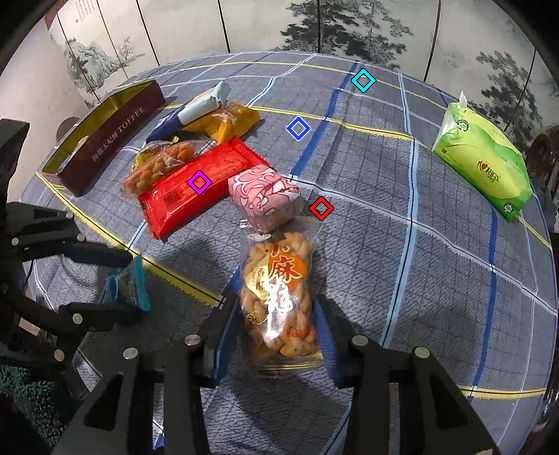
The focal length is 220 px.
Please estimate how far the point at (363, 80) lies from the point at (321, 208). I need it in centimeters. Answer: ~31.3cm
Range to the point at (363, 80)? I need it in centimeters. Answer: ~27.6cm
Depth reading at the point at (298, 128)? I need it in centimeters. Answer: ~20.3cm
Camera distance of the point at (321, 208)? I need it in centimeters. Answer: ~15.4cm
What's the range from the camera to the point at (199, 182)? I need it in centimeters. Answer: ~16.1cm
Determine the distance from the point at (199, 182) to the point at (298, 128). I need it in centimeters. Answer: ~11.9cm
